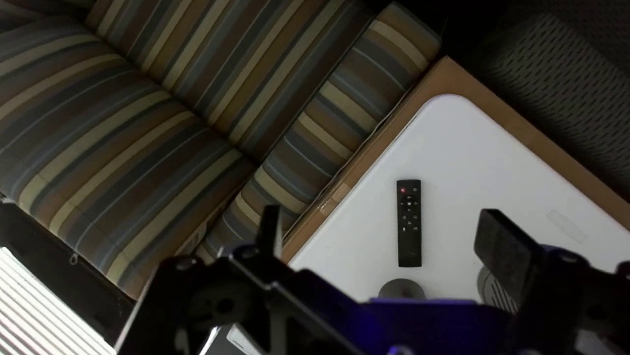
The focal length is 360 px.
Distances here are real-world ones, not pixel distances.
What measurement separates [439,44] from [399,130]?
0.17 m

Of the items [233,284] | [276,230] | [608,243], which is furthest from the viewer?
[608,243]

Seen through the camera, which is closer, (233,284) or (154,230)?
(233,284)

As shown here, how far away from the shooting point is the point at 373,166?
0.62m

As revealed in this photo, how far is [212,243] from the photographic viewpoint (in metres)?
0.75

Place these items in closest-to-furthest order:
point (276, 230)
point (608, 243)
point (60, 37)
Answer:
point (276, 230) → point (608, 243) → point (60, 37)

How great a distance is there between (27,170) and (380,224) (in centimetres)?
64.2

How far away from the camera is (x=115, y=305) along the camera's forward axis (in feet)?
3.24

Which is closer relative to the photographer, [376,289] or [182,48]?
[376,289]

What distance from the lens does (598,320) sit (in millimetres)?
114

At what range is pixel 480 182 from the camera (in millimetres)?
595

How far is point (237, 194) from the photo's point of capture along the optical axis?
0.80 metres

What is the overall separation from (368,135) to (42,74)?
65.5cm

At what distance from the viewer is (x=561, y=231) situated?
23.40 inches

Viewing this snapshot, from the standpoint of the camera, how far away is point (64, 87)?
28.47 inches

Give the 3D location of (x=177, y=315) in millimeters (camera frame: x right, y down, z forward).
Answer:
(-33, 33, 87)

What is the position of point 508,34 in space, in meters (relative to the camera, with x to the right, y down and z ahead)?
(0.360, -0.270, 0.675)

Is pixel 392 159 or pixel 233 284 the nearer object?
pixel 233 284

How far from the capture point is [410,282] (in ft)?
2.08

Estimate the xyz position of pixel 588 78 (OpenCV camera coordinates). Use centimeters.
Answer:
(45.2, -16.6, 59.7)

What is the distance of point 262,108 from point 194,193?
0.883 feet

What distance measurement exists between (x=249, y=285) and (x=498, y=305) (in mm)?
605

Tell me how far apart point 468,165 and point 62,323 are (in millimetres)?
1120
